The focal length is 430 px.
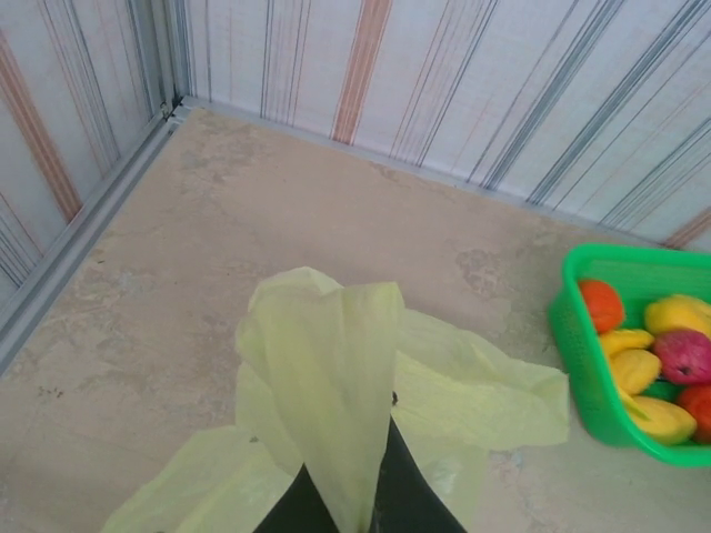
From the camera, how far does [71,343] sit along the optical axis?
448 millimetres

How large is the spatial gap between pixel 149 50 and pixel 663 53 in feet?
2.273

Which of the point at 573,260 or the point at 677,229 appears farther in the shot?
the point at 677,229

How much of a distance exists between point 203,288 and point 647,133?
64.7 centimetres

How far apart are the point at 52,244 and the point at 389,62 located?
51.2 cm

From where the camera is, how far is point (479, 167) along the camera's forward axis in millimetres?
721

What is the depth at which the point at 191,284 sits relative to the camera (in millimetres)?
514

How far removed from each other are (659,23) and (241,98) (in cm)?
58.1

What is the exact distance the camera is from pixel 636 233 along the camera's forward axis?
761mm

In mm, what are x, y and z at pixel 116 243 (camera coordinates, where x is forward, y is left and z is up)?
(522, 285, 24)

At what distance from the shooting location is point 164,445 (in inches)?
16.38

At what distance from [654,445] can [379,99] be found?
55.4 cm

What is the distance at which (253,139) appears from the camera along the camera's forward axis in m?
0.670

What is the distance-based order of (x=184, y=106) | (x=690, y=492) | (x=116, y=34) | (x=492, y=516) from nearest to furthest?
(x=492, y=516) → (x=690, y=492) → (x=116, y=34) → (x=184, y=106)

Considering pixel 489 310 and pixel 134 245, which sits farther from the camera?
pixel 489 310

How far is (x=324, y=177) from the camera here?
65.7 centimetres

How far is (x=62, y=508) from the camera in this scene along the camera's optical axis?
14.69 inches

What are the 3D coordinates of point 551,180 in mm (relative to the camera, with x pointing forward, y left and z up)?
(712, -331, 138)

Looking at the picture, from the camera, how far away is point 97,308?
0.474 metres

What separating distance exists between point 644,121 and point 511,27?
24.1 cm

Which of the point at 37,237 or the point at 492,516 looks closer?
the point at 492,516

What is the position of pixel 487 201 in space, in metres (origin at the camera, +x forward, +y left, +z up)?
(0.706, -0.222, 0.102)

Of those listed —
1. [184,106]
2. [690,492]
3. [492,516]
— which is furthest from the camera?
[184,106]
